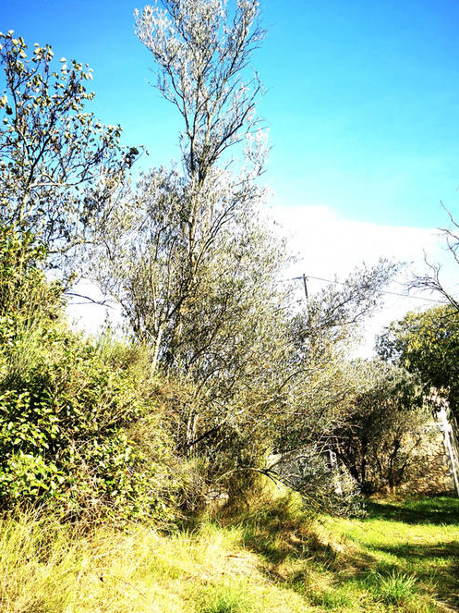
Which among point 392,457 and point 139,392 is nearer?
point 139,392

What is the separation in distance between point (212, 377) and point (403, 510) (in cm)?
844

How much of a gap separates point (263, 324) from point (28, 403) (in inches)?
159

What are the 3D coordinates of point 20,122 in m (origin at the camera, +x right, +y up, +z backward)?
(-2.87, 2.51, -5.80)

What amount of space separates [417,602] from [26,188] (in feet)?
23.3

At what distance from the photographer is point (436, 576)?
5.94 meters

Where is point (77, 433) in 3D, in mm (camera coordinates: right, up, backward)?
(-1586, -1319, -4217)

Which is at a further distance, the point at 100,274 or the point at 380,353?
the point at 380,353

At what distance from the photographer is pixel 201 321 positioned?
288 inches

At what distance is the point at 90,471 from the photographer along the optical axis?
409 centimetres

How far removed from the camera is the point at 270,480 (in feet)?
26.4

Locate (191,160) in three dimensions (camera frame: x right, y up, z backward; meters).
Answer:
(-0.74, 2.82, -8.18)

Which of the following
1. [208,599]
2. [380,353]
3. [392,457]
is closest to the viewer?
[208,599]

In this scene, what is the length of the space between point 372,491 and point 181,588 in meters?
11.9

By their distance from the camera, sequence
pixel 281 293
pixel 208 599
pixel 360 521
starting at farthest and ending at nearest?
pixel 360 521 > pixel 281 293 > pixel 208 599

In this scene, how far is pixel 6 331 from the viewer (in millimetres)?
4110

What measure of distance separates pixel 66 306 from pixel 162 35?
5712mm

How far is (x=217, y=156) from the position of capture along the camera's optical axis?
813 centimetres

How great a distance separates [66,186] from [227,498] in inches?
232

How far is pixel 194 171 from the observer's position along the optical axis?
8.15 metres

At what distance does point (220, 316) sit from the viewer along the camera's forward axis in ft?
23.3

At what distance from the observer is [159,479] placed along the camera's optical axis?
17.4 ft

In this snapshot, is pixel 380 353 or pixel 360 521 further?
pixel 380 353
